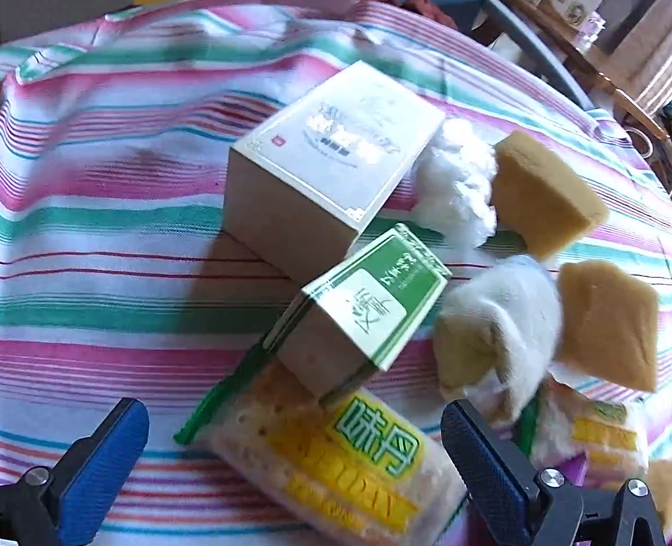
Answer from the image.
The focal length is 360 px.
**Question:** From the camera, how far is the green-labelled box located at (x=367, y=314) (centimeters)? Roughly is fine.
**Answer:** 10 cm

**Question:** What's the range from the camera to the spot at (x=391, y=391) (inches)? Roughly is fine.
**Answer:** 6 in

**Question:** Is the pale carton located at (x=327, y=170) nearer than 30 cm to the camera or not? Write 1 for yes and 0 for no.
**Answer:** 1

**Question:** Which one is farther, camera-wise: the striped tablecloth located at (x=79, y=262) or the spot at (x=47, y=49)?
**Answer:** The spot at (x=47, y=49)

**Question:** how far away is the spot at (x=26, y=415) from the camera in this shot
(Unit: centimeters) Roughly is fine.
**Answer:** 9 cm

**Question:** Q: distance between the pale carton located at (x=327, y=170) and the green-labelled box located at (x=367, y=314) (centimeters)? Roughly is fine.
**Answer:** 5 cm

